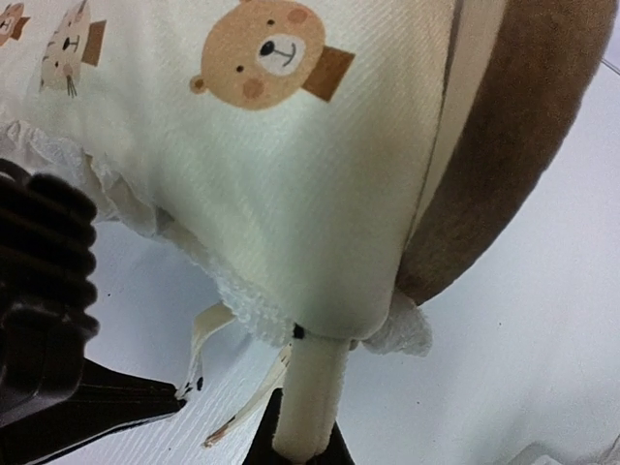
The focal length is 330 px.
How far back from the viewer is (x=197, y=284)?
8.58 inches

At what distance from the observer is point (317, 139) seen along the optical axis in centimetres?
6.5

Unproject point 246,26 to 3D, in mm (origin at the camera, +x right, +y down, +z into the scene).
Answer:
(-13, -48, 66)

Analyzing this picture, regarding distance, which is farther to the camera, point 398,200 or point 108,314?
point 108,314

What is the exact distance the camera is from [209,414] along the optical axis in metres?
0.187

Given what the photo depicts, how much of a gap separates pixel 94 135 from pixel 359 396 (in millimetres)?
192

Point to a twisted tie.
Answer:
(312,388)

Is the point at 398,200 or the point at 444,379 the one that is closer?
the point at 398,200

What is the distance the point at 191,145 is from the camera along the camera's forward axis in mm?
77

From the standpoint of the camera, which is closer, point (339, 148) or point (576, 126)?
point (339, 148)

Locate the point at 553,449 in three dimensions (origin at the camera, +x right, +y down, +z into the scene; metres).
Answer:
(0.178, 0.154, 0.155)

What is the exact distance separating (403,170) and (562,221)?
0.239 meters

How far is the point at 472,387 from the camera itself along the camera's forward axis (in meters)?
0.180

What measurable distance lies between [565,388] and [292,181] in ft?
0.813

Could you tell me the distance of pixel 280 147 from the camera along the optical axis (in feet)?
0.224

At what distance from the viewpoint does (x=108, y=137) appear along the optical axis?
0.285ft

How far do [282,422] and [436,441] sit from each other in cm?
16.5

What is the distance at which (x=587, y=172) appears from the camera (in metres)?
0.225
